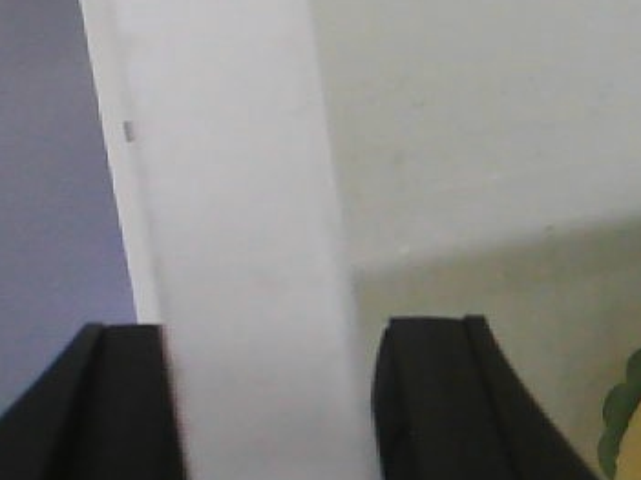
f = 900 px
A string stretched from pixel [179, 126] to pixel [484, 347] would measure 4.3 cm.
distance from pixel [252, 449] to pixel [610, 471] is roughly 24.4 cm
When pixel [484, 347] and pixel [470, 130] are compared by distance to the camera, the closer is pixel [484, 347].
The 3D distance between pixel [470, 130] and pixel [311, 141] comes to 23.6 cm.
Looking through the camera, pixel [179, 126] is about 7.6 cm away.
